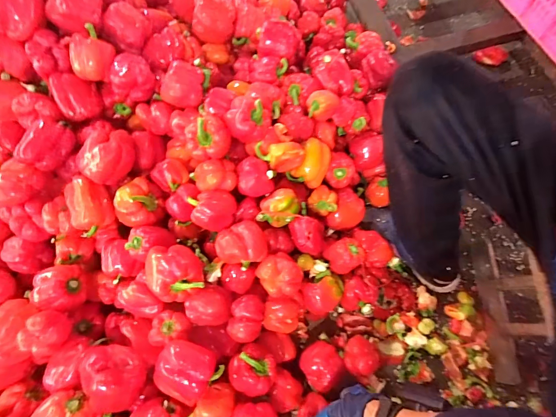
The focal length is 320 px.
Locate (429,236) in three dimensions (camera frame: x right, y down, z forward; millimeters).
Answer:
(278, 52, 594)

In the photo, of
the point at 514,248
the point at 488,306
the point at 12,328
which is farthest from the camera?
the point at 514,248

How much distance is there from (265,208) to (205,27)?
17.92 inches

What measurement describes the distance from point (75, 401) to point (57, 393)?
35 millimetres

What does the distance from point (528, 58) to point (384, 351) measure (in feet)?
2.96

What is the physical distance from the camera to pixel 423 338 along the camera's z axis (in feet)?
2.06

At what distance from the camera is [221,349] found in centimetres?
58.1

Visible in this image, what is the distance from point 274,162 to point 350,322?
0.35m

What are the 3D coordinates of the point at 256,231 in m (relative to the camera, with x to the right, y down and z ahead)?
(-0.038, 0.042, 0.582)

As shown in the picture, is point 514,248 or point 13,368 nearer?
point 13,368

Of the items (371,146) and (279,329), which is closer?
(279,329)

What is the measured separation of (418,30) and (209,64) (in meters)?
0.67

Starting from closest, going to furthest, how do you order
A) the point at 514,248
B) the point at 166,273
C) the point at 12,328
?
the point at 166,273
the point at 12,328
the point at 514,248

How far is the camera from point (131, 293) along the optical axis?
0.57 meters

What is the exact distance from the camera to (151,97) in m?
0.67

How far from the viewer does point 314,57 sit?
80.5cm

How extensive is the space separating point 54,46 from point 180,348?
621 mm

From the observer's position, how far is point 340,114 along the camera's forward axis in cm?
69.0

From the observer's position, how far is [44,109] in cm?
64.7

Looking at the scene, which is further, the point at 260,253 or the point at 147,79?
the point at 147,79

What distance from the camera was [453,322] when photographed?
25.21 inches

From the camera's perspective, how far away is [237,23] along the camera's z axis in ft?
2.43

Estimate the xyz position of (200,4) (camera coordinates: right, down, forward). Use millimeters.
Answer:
(-174, -457, 728)
